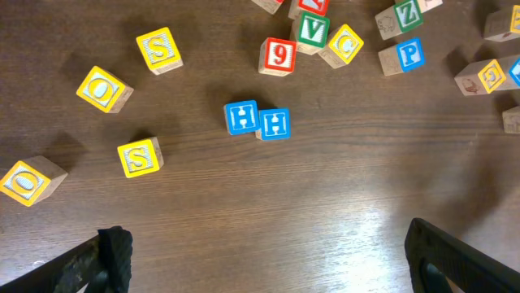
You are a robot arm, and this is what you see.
The yellow cube seen at (x=103, y=90) sits 21.1 cm from the gripper's fingertips.
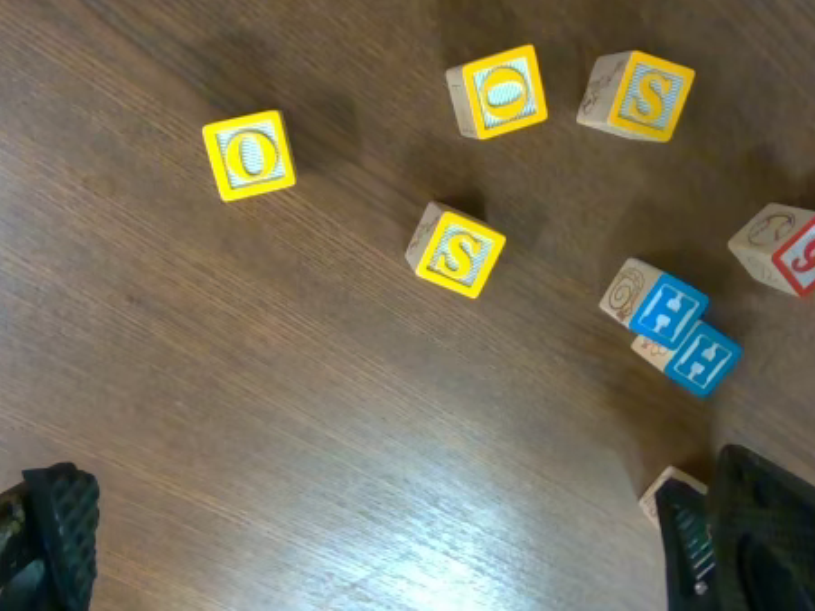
The yellow cube seen at (x=248, y=149) sits 16.8 cm from the gripper's fingertips.
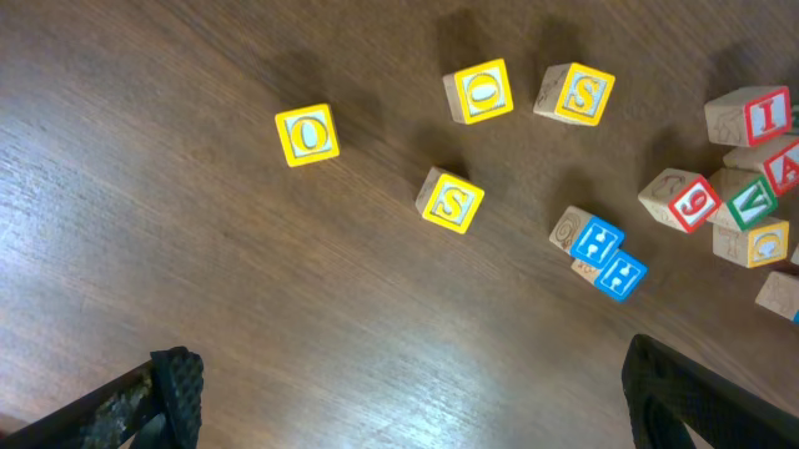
The yellow cube seen at (x=306, y=130) sits 16.8 cm from the gripper's fingertips.
